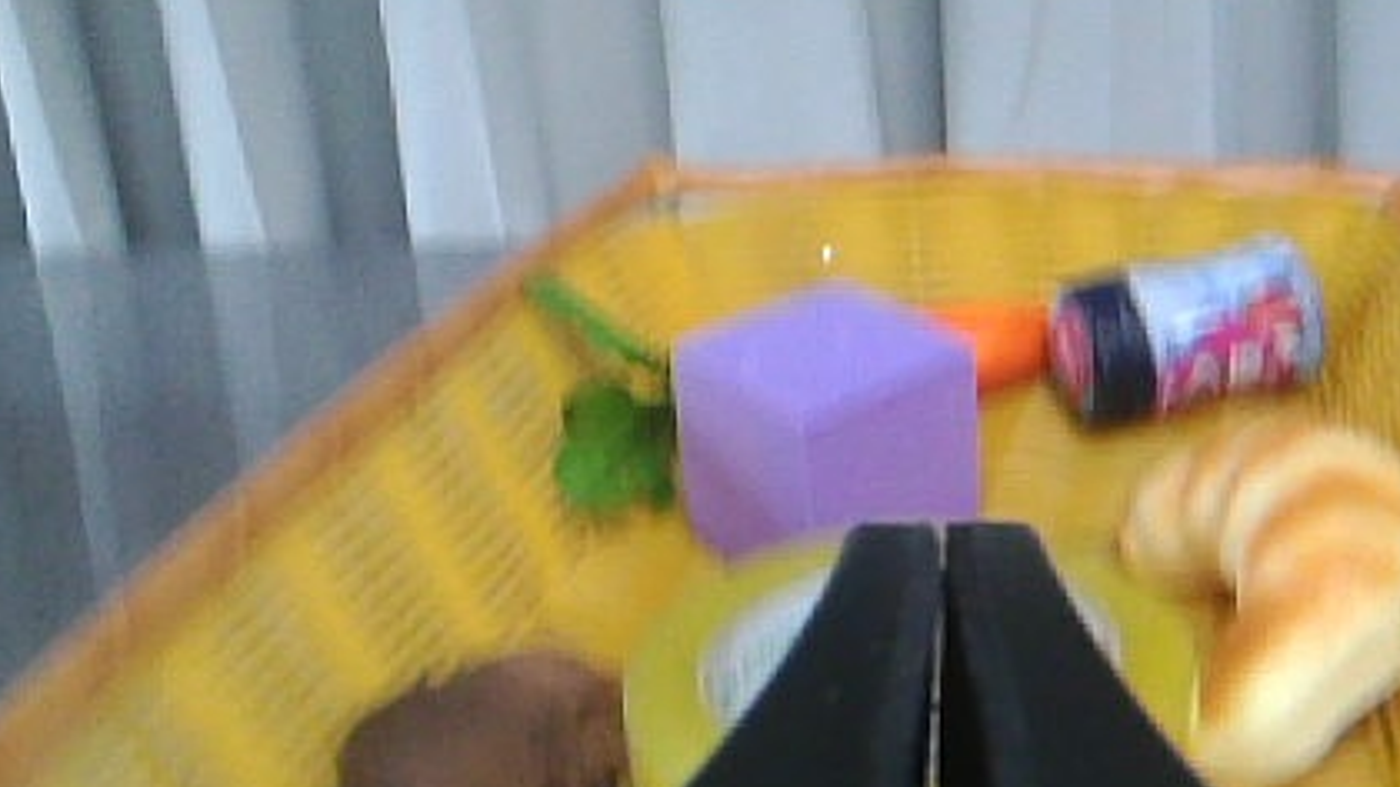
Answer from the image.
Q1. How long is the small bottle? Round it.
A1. At its longest, the small bottle measures roughly 9 centimeters.

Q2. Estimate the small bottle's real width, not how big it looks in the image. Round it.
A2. To fit around the small bottle, the fingers should spread 4 centimeters.

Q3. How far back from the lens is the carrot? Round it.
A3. The range from the camera to the carrot is 54 centimeters.

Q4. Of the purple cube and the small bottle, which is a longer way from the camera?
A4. Between the purple cube and the small bottle, the more distant from the lens is the small bottle.

